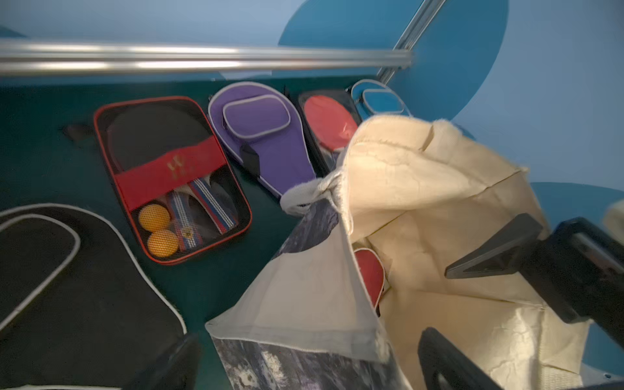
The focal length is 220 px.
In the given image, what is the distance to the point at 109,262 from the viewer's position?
0.281 m

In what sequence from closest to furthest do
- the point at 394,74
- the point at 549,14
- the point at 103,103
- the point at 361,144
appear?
the point at 361,144 → the point at 103,103 → the point at 549,14 → the point at 394,74

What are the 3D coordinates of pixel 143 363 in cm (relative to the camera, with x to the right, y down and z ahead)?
(-19.8, 17.6, 26.2)

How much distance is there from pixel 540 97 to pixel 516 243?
1.638 ft

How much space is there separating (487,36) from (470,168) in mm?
507

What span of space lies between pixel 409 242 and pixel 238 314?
0.936ft

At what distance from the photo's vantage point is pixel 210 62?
420mm

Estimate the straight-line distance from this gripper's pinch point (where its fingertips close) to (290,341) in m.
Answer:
0.079

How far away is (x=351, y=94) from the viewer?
591mm

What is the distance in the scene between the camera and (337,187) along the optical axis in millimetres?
157

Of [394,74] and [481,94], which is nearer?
[481,94]

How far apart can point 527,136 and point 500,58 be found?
18.2 centimetres

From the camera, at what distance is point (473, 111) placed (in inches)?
22.64

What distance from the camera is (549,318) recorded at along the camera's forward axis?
0.723 ft

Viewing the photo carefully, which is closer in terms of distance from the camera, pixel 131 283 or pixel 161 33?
pixel 131 283

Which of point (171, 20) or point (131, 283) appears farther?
point (171, 20)

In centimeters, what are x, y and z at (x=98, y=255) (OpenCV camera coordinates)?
(-26.8, 5.7, 27.8)

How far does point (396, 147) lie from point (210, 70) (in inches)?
15.68

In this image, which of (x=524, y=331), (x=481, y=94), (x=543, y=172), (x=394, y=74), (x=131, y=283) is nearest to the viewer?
(x=524, y=331)

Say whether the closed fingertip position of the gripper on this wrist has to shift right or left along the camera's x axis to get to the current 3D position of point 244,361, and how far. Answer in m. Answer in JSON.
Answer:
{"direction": "left", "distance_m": 0.076}

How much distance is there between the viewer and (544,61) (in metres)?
0.455

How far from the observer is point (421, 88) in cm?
65.8

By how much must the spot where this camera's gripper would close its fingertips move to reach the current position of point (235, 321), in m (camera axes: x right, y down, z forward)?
(-0.088, 0.078, 0.168)

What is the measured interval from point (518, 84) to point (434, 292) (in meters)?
0.500

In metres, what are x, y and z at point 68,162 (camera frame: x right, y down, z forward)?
(-0.359, -0.063, 0.326)

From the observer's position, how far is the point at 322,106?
1.760ft

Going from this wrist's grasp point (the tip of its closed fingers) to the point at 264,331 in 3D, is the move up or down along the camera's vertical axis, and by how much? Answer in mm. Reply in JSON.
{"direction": "down", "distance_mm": 52}
